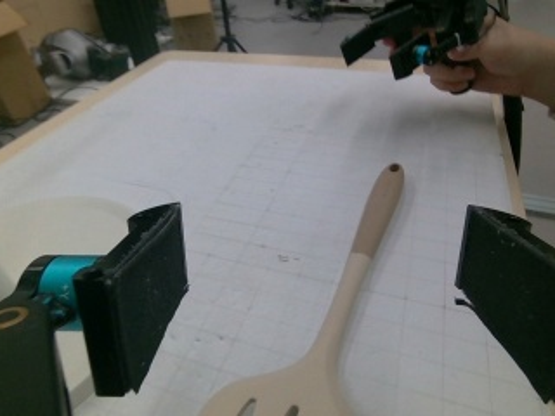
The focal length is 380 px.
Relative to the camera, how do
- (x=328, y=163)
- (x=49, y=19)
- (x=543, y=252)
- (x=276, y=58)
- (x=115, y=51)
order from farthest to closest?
(x=49, y=19) > (x=115, y=51) > (x=276, y=58) > (x=328, y=163) > (x=543, y=252)

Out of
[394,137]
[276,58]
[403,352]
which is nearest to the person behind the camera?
[403,352]

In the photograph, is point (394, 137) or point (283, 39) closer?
point (394, 137)

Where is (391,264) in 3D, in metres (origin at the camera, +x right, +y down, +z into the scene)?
(0.081, 0.040, 0.265)

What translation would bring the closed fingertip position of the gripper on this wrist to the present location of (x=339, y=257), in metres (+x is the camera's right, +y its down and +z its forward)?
(0.033, 0.028, 0.160)

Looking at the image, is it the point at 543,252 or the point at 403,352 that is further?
the point at 403,352

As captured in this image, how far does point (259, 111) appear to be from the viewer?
46.3 cm

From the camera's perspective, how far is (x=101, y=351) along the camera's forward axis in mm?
68

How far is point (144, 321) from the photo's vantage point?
7.7 cm

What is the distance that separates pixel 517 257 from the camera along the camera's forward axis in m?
0.078

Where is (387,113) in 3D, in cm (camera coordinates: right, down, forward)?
(13.0, -11.1, 43.9)

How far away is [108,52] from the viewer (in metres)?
2.214

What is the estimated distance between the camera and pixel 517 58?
35.4 cm

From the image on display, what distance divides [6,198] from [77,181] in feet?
0.208

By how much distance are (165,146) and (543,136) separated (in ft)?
5.773

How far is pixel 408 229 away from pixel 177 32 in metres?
2.710

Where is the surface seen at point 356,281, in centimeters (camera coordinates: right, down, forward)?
(5.2, 4.8, 24.6)

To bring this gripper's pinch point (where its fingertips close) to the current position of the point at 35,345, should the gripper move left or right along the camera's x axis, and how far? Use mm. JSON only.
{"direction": "left", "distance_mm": 47}

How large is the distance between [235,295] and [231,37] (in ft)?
5.436

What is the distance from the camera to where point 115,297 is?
6.6 centimetres

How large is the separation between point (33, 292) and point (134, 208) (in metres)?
0.268

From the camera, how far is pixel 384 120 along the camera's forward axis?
42.7 cm

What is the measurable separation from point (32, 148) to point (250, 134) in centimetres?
24.8

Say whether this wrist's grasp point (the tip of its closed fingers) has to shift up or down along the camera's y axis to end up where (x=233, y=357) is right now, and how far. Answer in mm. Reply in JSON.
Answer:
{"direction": "down", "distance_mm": 80}

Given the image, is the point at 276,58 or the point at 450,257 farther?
the point at 276,58

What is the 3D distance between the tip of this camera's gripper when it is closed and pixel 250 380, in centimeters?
11.5

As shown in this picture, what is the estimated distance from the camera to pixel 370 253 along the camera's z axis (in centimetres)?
26.1
